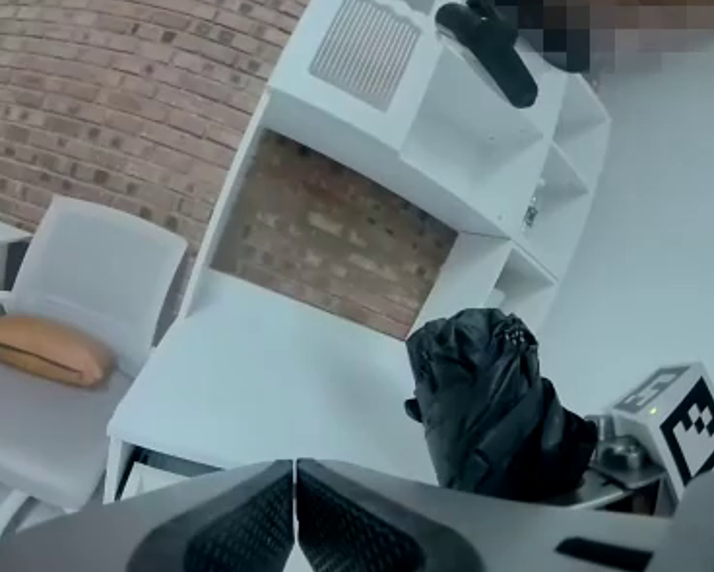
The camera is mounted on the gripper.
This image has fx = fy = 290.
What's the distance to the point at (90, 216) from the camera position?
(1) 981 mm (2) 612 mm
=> (2) 612 mm
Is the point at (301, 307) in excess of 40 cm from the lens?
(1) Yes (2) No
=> (1) Yes
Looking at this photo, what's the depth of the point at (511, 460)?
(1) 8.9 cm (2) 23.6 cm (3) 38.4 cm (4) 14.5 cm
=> (4) 14.5 cm
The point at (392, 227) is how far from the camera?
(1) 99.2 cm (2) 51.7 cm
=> (1) 99.2 cm
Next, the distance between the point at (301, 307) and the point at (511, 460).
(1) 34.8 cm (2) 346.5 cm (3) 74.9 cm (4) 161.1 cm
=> (3) 74.9 cm
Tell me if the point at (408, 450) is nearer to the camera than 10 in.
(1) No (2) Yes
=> (1) No
